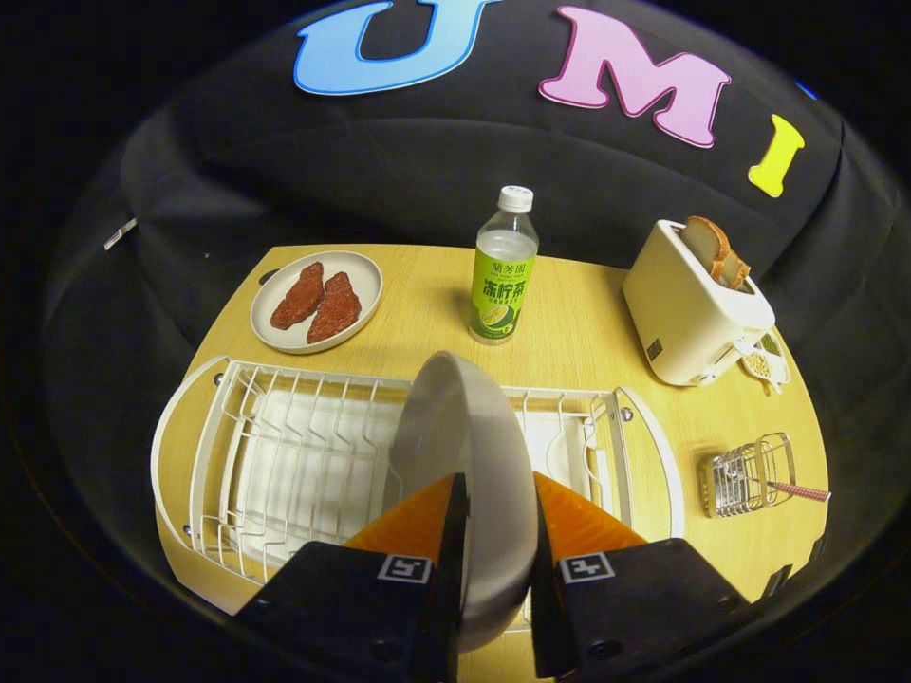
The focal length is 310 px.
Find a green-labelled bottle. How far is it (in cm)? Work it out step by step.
Pixel: (503, 270)
Edge pixels: (474, 257), (531, 271)
Span in the image = √((531 − 474)² + (271 − 257)²) = 59 px
Physical span ≈ 5.7 cm
Depth = focal length × physical span / span in the image = 310 × 5.7 / 59 = 29.9 cm
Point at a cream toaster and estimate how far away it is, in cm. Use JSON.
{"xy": [689, 307], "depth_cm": 30.5}
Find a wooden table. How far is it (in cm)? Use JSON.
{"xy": [586, 342], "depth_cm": 39.4}
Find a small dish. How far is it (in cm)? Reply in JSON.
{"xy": [766, 365], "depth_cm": 38.8}
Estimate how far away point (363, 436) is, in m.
0.263
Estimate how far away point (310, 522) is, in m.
0.205
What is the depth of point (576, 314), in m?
0.426
